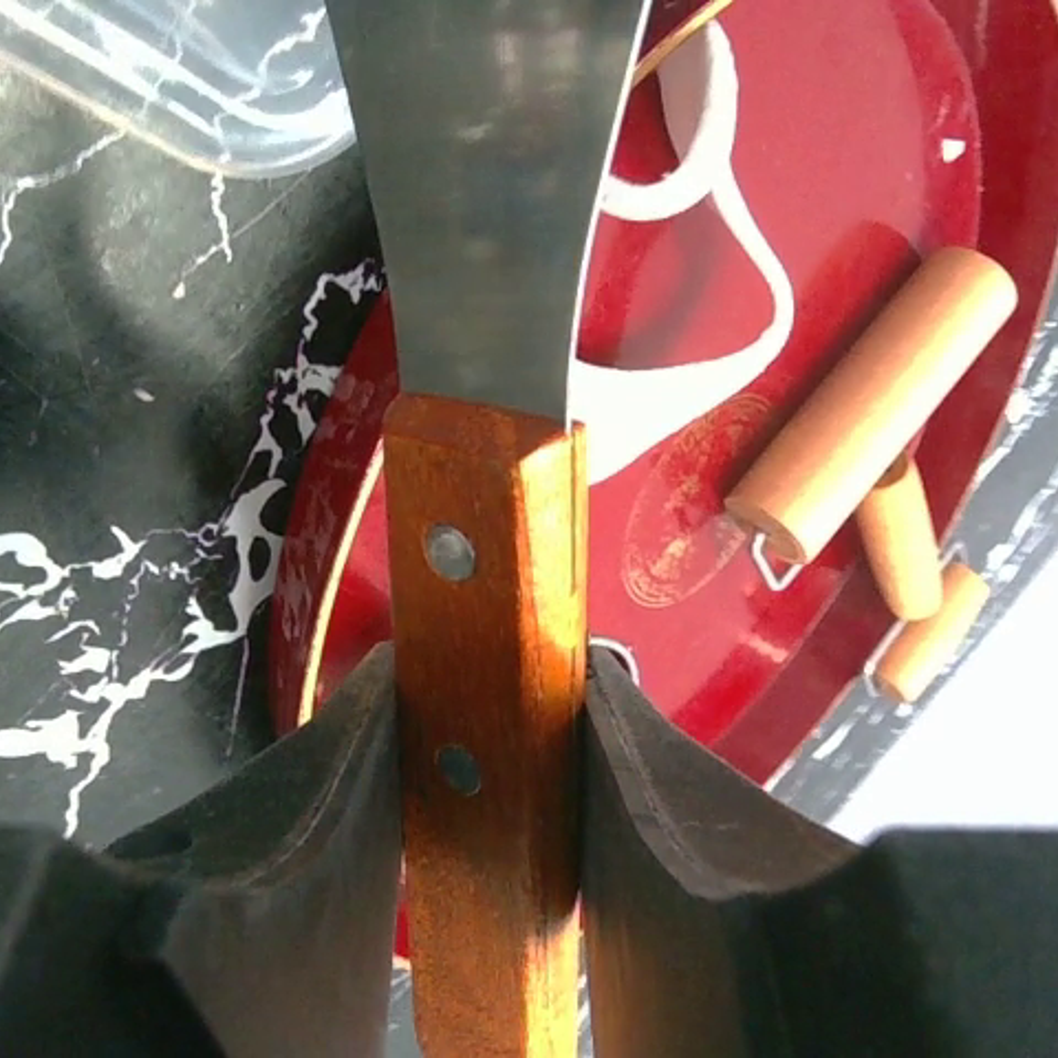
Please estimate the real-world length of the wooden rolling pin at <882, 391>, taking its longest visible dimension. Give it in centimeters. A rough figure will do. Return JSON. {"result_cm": 11}
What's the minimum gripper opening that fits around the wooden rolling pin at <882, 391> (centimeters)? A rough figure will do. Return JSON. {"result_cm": 3}
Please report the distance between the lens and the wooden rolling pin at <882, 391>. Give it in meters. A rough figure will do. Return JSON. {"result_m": 0.27}
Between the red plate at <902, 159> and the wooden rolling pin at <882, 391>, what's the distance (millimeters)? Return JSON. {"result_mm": 64}
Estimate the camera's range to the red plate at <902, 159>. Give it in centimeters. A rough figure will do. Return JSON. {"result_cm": 26}
